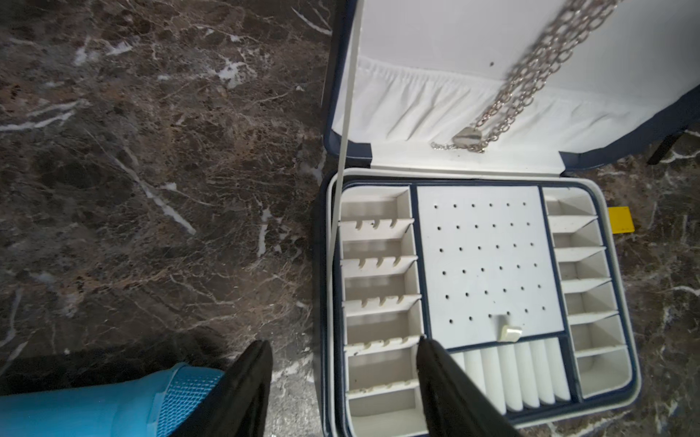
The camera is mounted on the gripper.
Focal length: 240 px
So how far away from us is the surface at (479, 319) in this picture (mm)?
The surface at (479, 319) sits about 165mm away.

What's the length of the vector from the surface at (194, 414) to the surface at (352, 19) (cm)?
Estimated: 12.3cm.

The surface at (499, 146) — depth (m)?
The surface at (499, 146) sits about 0.191m away.

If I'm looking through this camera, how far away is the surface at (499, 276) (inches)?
6.8in or so.

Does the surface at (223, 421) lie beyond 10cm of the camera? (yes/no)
no

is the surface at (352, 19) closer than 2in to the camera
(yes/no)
no

